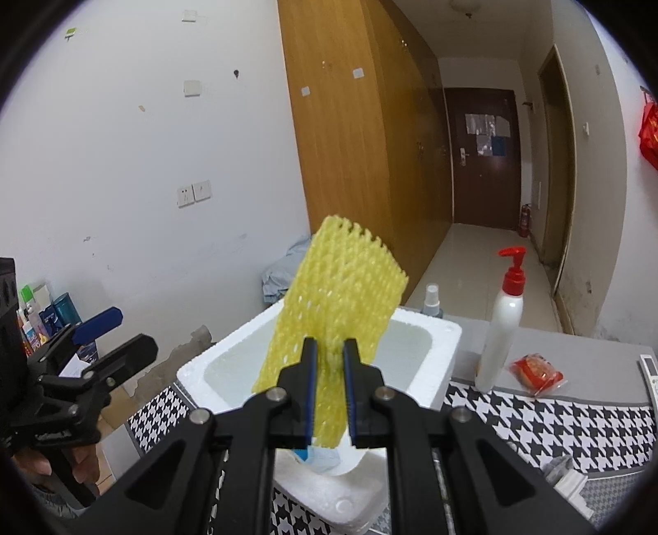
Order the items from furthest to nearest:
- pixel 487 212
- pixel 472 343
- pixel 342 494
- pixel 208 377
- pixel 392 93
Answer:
pixel 487 212, pixel 392 93, pixel 472 343, pixel 208 377, pixel 342 494

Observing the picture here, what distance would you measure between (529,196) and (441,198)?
5.020ft

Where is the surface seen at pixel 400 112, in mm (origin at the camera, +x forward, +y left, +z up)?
(1274, -441, 1039)

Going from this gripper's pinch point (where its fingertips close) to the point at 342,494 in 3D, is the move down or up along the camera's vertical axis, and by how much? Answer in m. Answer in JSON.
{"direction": "down", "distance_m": 0.067}

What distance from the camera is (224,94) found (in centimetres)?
93.5

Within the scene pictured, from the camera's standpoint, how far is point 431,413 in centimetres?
6.8

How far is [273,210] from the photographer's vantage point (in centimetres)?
138.7

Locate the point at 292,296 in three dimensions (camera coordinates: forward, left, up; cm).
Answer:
(12.3, 1.8, -0.8)

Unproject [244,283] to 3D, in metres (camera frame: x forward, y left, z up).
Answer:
(1.308, 0.458, -0.020)

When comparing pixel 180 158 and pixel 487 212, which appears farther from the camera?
pixel 487 212

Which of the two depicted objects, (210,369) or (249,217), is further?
(249,217)

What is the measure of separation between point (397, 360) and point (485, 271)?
2.298 m

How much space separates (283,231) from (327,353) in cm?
144.1

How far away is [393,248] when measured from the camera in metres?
1.424

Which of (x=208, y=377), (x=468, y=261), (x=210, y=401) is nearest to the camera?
(x=210, y=401)

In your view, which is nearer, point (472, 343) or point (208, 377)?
point (208, 377)

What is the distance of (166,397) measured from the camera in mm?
338

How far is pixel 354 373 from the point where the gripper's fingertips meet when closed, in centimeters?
4.2

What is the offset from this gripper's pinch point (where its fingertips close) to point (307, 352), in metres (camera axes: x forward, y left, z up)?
(-0.030, 0.010, 0.007)

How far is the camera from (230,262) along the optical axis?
3.978 ft

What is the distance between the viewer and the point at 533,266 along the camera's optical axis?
1953mm

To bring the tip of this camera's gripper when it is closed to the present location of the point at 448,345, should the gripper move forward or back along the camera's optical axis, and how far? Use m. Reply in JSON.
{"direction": "forward", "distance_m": 0.043}

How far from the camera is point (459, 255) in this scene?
241.1 centimetres

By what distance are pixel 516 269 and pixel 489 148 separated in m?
3.571

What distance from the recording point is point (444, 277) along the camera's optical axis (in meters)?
2.054

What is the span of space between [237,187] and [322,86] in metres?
0.775

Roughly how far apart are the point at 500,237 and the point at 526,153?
50.78 inches
